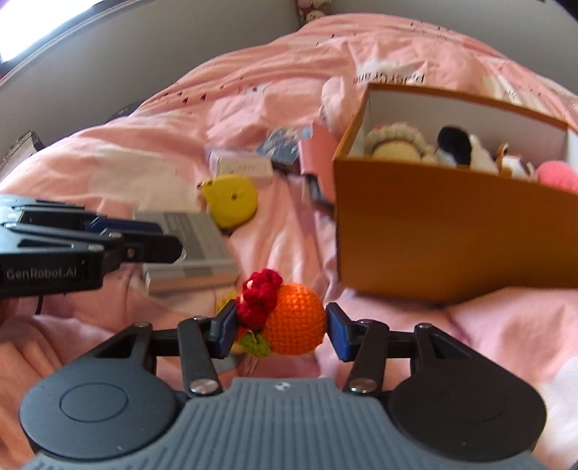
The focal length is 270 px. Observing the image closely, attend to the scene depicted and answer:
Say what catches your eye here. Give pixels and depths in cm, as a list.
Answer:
- bed [487, 326]: 12.8 cm
- orange box [452, 246]: 14.7 cm
- crochet toy [285, 318]: 12.2 cm

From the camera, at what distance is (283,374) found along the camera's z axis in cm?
19.0

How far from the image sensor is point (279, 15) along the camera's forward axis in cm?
148.8

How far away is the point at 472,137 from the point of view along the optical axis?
21.4 cm

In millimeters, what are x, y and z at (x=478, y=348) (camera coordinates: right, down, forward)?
(114, 61, 120)

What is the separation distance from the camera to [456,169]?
115mm

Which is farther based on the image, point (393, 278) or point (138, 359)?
point (393, 278)

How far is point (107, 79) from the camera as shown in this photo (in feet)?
2.990

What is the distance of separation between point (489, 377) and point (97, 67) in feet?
4.882

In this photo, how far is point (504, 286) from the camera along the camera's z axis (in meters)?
0.147

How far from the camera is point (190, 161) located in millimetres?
328

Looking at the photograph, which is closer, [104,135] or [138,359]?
[138,359]

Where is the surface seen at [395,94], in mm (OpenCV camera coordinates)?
(131, -177, 268)

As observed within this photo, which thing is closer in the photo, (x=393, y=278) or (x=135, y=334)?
(x=135, y=334)

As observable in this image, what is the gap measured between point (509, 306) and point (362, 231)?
0.115 meters

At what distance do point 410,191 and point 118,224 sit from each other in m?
0.180

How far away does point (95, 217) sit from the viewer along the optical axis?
0.495ft

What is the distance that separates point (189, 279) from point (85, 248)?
0.115 m
